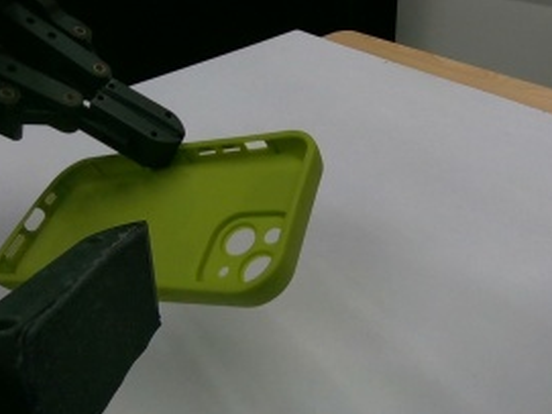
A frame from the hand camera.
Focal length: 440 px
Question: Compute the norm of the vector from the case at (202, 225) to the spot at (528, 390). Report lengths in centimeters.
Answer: 17.6 centimeters.

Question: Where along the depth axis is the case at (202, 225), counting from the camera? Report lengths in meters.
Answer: 0.185 meters.

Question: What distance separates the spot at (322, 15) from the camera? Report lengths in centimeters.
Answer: 139.4 centimeters.

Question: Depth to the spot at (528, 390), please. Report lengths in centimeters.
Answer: 20.4 centimeters.

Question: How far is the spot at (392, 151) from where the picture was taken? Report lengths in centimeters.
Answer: 38.8 centimeters.

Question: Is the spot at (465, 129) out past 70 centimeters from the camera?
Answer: No.

